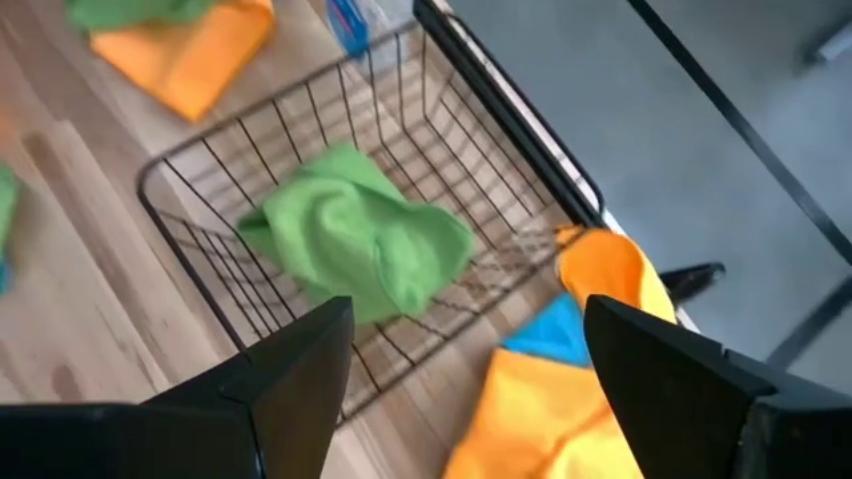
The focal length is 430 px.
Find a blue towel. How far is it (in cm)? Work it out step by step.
Location: (549, 338)
Edge pixels: (545, 357), (559, 296)
Size in pixels = sqrt((559 - 545)**2 + (357 - 296)**2) = 63 px
Real size ~ 6.4 cm
Depth = focal length * real size / size in pixels = 430 * 6.4 / 63 = 43.7 cm
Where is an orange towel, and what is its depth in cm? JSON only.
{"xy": [181, 59], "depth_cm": 42.9}
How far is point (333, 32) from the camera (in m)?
0.48
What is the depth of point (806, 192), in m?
1.65
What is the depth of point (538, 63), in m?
1.58
